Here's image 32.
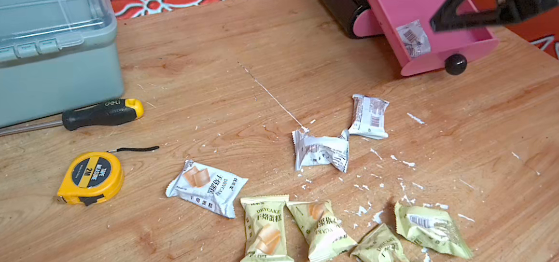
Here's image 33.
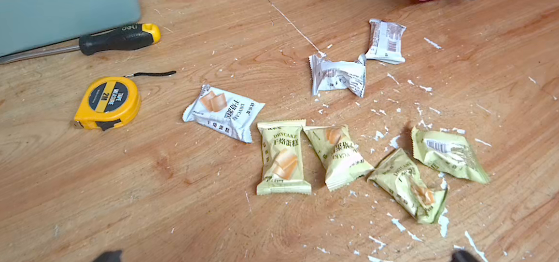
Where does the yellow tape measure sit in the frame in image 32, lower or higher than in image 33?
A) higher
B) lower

B

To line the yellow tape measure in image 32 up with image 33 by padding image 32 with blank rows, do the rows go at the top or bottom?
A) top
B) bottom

B

